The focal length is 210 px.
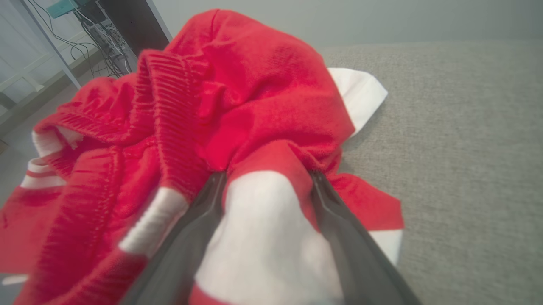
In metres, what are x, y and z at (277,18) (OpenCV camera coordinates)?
(0.015, -0.341, 0.491)

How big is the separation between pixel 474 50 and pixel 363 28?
0.35 metres

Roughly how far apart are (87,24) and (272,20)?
1.21m

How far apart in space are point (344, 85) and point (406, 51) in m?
0.08

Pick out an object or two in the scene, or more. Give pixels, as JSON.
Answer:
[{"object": "garment", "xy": [255, 84]}]

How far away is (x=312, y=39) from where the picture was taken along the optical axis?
500mm

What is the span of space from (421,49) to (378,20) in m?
0.32

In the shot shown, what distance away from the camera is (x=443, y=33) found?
0.39m

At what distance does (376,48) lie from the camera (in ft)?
0.66

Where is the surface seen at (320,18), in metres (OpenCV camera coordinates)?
(0.111, -0.319, 0.460)

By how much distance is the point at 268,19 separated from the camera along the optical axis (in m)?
0.50

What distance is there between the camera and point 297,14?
0.47 m

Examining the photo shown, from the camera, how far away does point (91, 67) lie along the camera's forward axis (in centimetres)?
144.7

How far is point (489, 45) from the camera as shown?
160 millimetres

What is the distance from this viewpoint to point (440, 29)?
38.9cm
